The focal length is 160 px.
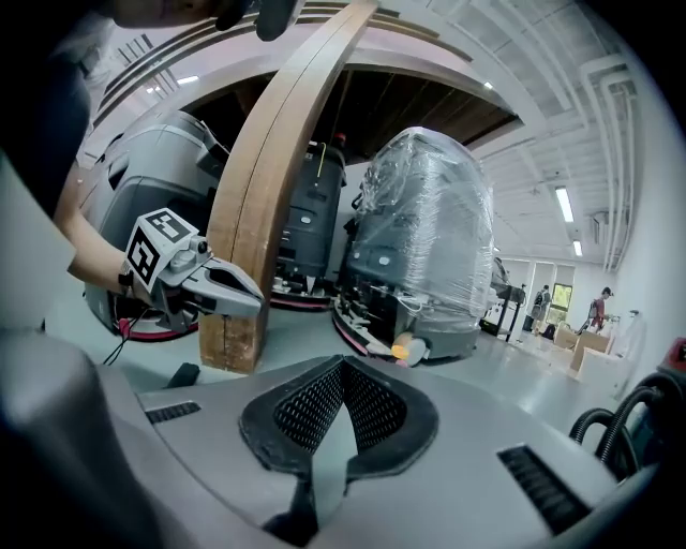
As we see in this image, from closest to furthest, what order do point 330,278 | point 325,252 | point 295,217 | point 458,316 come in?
point 458,316 < point 295,217 < point 325,252 < point 330,278

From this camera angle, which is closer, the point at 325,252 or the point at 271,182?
the point at 271,182

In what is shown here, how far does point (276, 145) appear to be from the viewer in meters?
0.306

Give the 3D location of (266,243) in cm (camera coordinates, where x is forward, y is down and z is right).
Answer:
(33.3, -7.1, -17.2)

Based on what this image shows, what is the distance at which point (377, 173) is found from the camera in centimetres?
75.3

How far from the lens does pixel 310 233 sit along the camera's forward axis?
0.930 meters

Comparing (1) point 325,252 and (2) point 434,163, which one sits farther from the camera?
(1) point 325,252

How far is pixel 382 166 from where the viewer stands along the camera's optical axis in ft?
2.393

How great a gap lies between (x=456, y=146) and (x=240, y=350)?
1119 mm

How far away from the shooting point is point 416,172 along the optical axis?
0.567 m

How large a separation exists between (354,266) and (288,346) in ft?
1.689

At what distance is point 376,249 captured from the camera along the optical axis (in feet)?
2.360

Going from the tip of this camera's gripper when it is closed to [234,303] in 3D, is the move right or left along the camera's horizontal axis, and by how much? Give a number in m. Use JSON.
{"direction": "left", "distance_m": 0.121}

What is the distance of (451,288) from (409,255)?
8.80 inches

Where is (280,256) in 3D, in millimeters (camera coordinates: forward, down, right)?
(900, -113, -373)

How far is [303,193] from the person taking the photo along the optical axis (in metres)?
0.870

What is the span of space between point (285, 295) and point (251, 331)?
545mm

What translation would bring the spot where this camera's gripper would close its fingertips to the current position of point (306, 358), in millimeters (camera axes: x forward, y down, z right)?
(414, 235, -127)

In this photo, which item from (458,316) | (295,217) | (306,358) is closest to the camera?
(306,358)

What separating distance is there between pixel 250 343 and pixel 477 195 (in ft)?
3.370

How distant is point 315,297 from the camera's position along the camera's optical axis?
0.973 m

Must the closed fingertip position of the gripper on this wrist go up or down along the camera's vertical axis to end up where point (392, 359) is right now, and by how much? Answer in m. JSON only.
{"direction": "down", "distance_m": 0.226}

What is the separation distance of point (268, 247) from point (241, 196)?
13.2cm

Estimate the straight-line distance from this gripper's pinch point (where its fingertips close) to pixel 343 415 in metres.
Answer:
0.355

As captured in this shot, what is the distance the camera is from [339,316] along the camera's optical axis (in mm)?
789

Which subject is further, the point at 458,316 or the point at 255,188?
the point at 458,316

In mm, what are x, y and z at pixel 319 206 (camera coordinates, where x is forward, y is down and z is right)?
(921, -420, -147)
